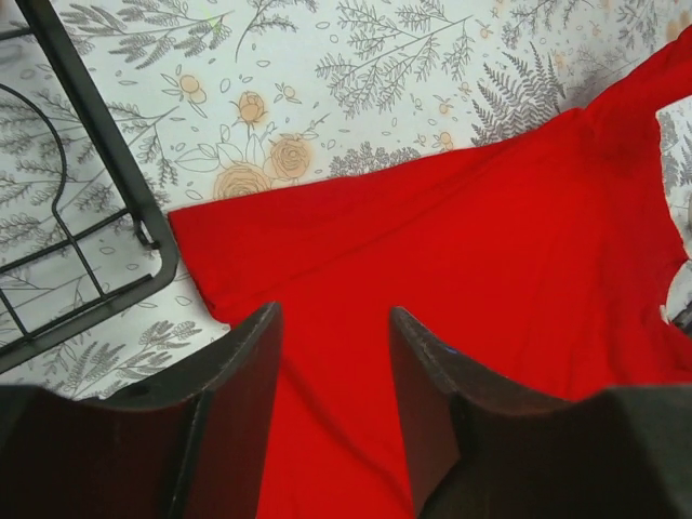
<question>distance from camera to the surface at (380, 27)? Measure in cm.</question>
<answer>~31.4 cm</answer>
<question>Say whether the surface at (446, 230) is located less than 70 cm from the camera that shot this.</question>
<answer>yes</answer>
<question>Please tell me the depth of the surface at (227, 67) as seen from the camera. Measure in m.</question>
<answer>~0.259 m</answer>
